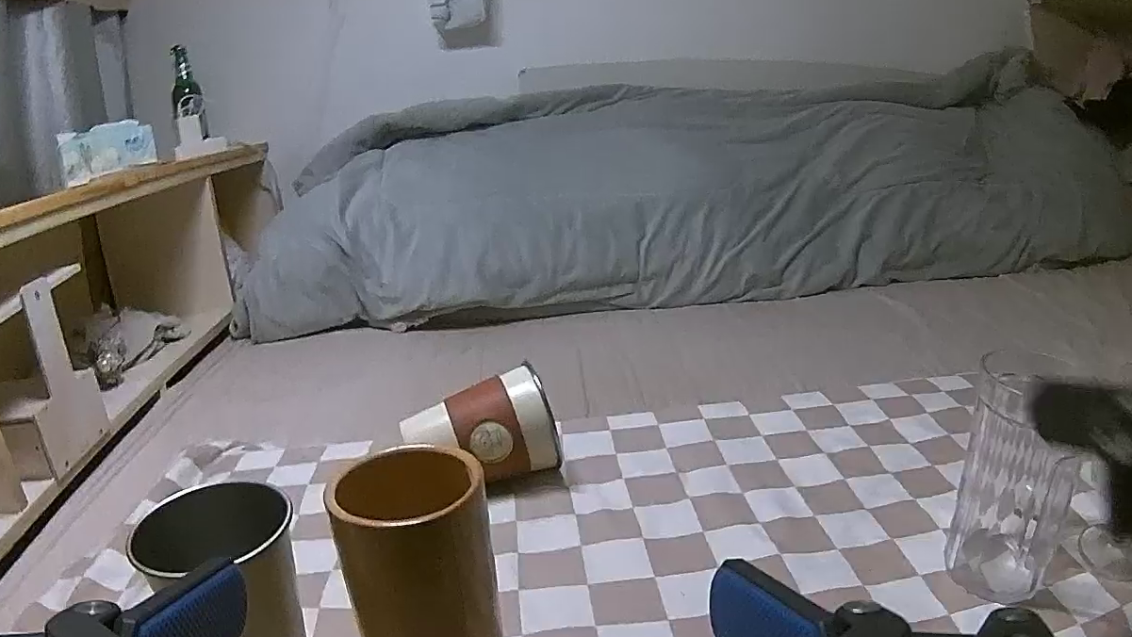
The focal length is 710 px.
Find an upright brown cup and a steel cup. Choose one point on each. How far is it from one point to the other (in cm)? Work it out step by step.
Upright brown cup: at (420, 579), depth ~ 28.2 cm
Steel cup: at (270, 627), depth ~ 30.9 cm
Difference in the image plane ~ 8.2 cm
Depth difference = 30.9 - 28.2 = 2.7 cm
Total distance = sqrt(difference in the image plane**2 + depth difference**2) = sqrt(8.2**2 + 2.7**2) = 8.6 cm
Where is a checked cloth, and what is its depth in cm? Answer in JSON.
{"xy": [714, 512], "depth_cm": 44.8}
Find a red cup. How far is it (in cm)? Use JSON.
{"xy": [491, 426], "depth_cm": 48.7}
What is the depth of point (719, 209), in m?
1.107
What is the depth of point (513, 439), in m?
0.487
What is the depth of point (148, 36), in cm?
131.2
